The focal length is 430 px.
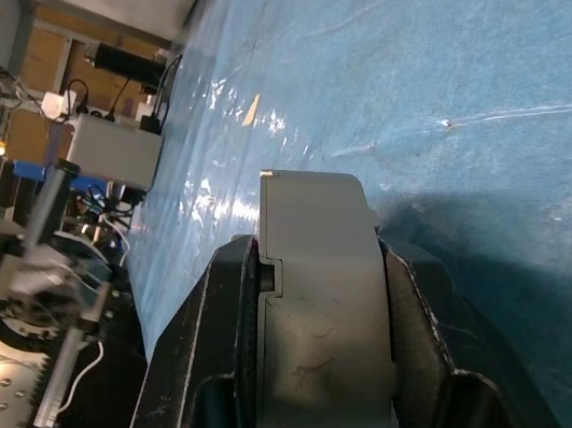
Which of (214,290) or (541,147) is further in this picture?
(541,147)

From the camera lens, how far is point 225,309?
0.067m

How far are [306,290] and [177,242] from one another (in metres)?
0.460

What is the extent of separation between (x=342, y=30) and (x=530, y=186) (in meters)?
0.158

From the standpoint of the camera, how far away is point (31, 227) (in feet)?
0.668

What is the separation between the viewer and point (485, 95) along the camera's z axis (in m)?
0.124

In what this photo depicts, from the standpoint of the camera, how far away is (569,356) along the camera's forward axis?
8.7 cm

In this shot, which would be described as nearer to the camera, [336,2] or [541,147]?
[541,147]

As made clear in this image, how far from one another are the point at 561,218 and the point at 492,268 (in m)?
0.020

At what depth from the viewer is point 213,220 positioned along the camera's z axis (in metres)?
0.377

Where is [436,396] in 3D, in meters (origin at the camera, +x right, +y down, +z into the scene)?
(0.022, 0.026, 0.062)

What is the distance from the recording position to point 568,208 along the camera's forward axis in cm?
9.5

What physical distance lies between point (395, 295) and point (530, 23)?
0.089 metres

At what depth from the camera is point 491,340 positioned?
0.064 m

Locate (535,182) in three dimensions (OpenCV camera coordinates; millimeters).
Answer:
(59, -8, 103)

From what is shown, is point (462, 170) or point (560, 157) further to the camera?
point (462, 170)

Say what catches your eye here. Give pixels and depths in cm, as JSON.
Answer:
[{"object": "motor housing", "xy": [318, 316], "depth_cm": 7.6}]

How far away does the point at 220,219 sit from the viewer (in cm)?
35.9
